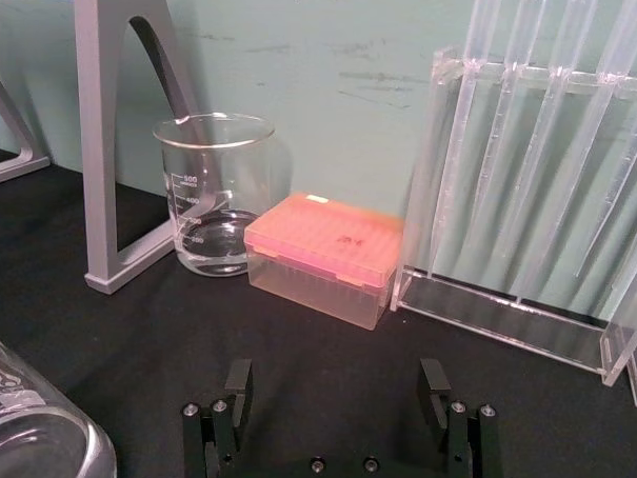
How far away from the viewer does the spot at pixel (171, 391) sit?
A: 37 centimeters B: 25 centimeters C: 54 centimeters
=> B
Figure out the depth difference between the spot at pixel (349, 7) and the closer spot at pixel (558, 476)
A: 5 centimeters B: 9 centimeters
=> B
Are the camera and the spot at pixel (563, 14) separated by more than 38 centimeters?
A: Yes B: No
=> B
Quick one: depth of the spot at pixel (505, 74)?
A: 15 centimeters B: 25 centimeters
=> B
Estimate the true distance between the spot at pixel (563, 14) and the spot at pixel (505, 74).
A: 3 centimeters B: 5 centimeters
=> B
